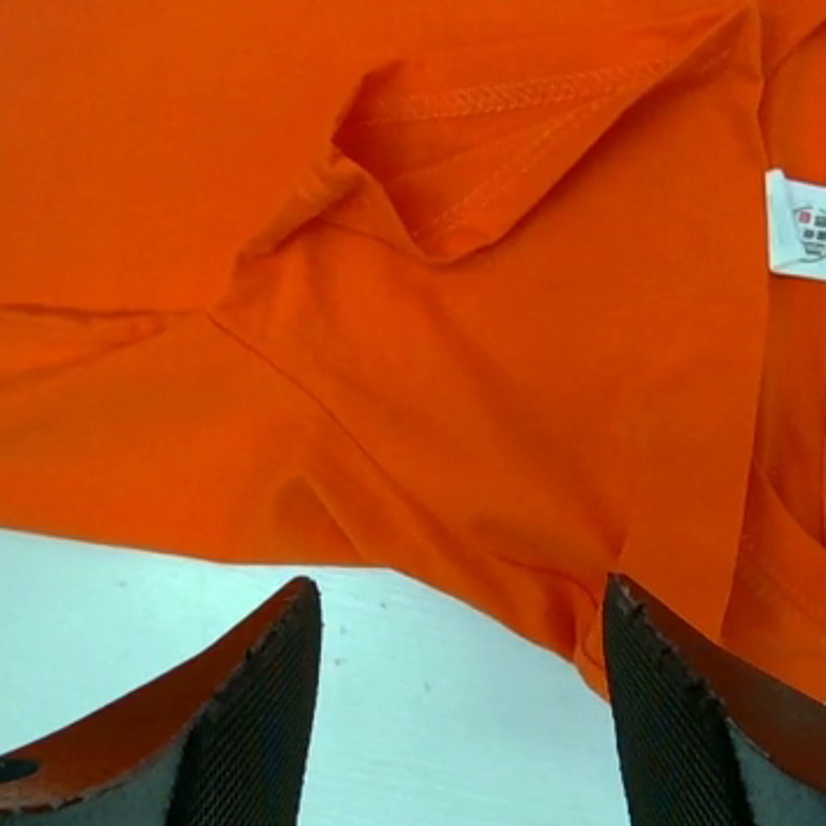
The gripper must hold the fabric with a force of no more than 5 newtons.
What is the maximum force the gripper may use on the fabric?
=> The gripper may use at most 5 newtons.
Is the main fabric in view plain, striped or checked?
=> Plain
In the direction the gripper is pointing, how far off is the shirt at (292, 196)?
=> 0.170 metres forward.
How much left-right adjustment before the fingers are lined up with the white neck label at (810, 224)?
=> 0.095 metres right, more or less.
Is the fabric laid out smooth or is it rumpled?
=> Rumpled, with loose folds
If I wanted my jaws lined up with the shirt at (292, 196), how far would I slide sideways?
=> 0.056 metres left, roughly.
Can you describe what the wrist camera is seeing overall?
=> A bright orange garment lies loosely on a pale surface and fills most of the view. A white label with printing on it shows at the right edge. Two gripper fingers with dark ridged sides reach in from the bottom corners.
